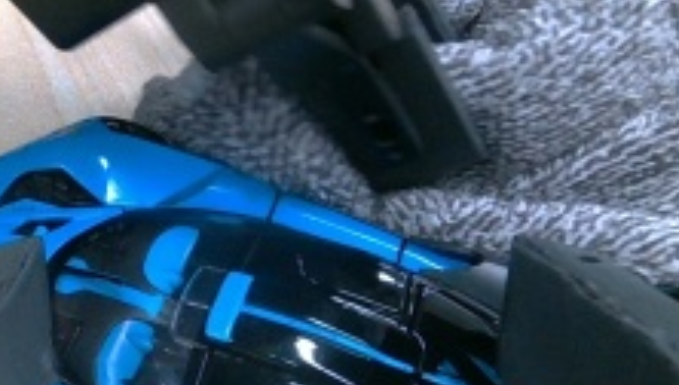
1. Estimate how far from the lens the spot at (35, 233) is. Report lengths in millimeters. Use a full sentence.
The distance between the lens and the spot at (35, 233) is 108 mm.
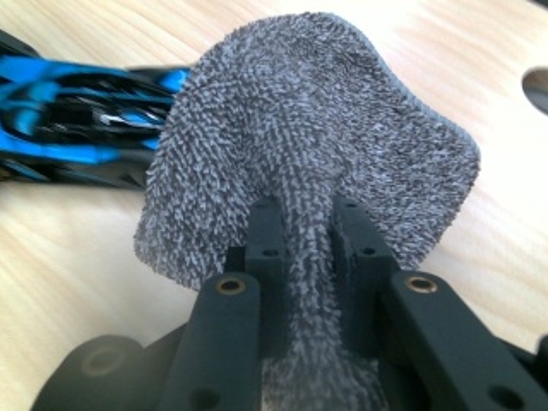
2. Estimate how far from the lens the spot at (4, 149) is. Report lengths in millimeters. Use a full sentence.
The distance between the lens and the spot at (4, 149) is 171 mm.
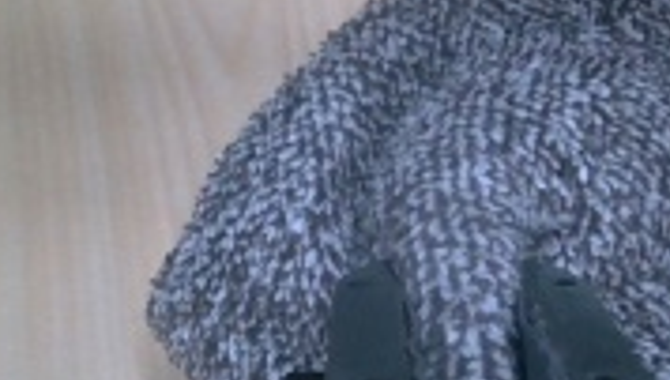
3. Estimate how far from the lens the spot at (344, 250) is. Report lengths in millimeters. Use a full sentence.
The distance between the lens and the spot at (344, 250) is 126 mm.
